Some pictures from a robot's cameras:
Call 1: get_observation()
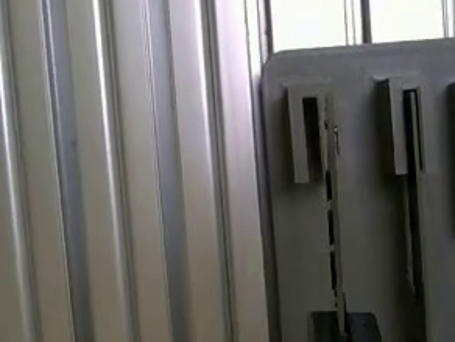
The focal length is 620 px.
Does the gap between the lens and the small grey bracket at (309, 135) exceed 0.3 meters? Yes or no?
no
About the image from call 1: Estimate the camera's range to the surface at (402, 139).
0.215 meters
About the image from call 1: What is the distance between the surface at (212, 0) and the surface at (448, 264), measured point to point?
0.141 meters
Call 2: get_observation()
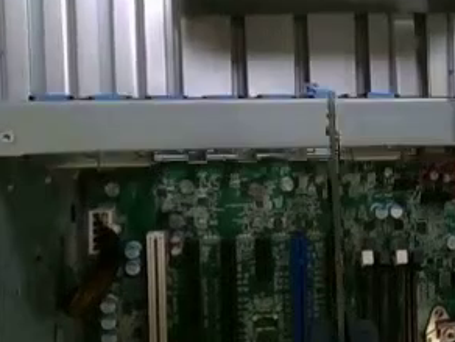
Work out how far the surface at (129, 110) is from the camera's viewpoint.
0.207 meters
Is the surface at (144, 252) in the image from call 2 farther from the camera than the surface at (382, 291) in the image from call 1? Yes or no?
yes
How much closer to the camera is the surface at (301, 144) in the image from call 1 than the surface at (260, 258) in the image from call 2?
0.133 meters
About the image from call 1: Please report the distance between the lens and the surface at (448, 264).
0.237 meters
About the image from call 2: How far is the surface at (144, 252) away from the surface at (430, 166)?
0.179 meters
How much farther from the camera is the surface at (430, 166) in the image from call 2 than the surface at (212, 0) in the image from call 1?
0.122 meters
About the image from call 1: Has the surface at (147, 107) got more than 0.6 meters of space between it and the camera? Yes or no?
no
